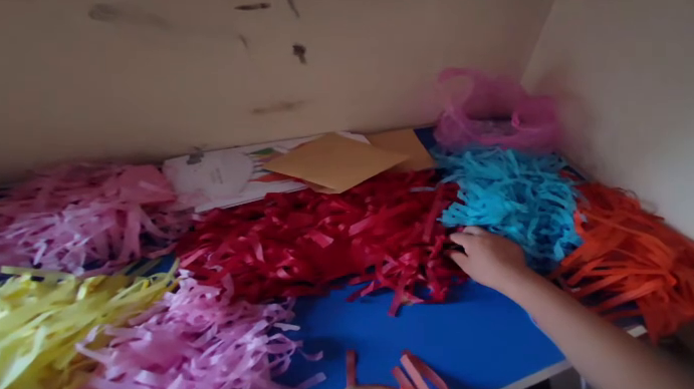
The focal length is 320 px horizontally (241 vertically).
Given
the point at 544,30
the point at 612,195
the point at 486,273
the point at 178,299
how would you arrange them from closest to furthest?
the point at 486,273, the point at 178,299, the point at 612,195, the point at 544,30

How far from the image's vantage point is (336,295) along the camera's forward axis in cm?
42.5

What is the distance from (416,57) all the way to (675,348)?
2.664 feet

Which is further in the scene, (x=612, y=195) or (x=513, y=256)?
(x=612, y=195)

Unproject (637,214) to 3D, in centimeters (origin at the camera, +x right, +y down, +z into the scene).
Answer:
(44.5, 4.2, 39.5)

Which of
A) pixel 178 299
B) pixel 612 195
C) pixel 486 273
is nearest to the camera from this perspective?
pixel 486 273

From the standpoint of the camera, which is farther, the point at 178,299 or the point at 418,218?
the point at 418,218

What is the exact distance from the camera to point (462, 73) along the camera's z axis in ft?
1.48

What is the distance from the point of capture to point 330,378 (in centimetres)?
35.6

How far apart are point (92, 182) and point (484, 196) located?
57.7cm

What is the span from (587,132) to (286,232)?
541mm

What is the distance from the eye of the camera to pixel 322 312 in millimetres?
412

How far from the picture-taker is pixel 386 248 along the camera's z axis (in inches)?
16.82

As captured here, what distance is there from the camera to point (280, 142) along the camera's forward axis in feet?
2.10

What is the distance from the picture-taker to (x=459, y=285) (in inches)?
15.69

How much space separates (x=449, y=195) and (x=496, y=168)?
100 millimetres

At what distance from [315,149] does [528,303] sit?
0.47 metres

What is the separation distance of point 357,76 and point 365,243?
0.37 meters

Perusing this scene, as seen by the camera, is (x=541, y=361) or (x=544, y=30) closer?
(x=541, y=361)

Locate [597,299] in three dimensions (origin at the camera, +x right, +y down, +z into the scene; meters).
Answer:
(0.313, 0.179, 0.335)

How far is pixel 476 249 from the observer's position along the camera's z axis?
14.39 inches

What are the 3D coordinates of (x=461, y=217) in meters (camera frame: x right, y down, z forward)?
(0.156, 0.042, 0.416)

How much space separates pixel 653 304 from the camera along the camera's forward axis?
32.1 centimetres
